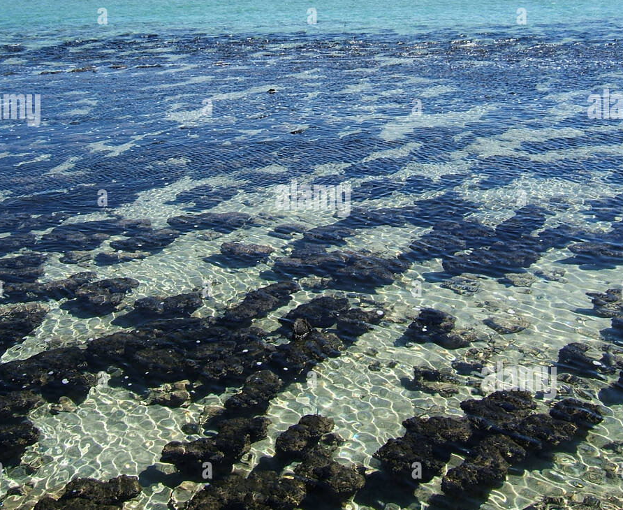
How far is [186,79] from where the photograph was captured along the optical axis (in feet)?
150

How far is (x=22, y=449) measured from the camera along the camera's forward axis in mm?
11795

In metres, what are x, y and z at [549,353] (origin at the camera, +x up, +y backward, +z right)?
(-2.23, -14.14, 5.38)

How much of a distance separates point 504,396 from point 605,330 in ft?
12.9

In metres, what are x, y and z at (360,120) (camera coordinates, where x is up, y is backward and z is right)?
(7.35, -33.67, 2.69)

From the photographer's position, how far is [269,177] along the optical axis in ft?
84.3

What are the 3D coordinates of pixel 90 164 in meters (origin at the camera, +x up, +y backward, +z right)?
(4.06, -27.70, -9.89)

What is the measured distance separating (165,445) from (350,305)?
246 inches

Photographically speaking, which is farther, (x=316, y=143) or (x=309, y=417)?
(x=316, y=143)

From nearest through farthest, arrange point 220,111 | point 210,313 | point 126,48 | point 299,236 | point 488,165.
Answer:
1. point 210,313
2. point 299,236
3. point 488,165
4. point 220,111
5. point 126,48

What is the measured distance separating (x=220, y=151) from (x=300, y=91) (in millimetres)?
13503

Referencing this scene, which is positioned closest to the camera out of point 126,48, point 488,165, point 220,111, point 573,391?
point 573,391

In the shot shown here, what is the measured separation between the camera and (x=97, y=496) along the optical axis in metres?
10.6

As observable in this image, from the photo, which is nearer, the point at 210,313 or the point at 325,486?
the point at 325,486

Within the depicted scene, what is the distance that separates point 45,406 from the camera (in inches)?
511

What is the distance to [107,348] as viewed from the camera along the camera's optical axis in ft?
47.9

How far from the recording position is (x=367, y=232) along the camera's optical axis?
20310 mm

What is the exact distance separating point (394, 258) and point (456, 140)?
13.4m

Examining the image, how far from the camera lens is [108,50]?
6004 centimetres

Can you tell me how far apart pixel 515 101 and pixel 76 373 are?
102 feet

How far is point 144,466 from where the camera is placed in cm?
1139

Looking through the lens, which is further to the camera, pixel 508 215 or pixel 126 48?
pixel 126 48

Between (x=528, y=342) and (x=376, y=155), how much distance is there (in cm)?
1508
